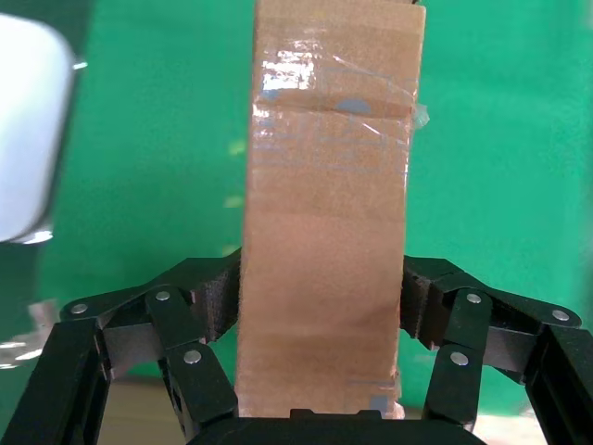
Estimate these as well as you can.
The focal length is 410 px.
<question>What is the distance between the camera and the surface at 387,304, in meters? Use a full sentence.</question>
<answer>The surface at 387,304 sits 0.123 meters from the camera.</answer>
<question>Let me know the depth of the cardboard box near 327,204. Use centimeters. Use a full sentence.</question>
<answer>From where the picture was taken, the cardboard box near 327,204 is about 12.2 centimeters away.</answer>
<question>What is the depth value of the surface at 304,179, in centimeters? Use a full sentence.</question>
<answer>The distance from the camera to the surface at 304,179 is 12.1 centimeters.</answer>
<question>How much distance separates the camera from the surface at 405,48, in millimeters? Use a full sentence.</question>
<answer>Along the camera's viewing axis, the surface at 405,48 is 120 millimeters out.</answer>
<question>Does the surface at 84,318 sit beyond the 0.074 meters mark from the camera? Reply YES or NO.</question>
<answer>YES</answer>
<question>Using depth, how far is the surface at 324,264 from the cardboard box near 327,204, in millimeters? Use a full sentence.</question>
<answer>In the real scene, the surface at 324,264 and the cardboard box near 327,204 are separated by 18 millimeters, point to point.</answer>
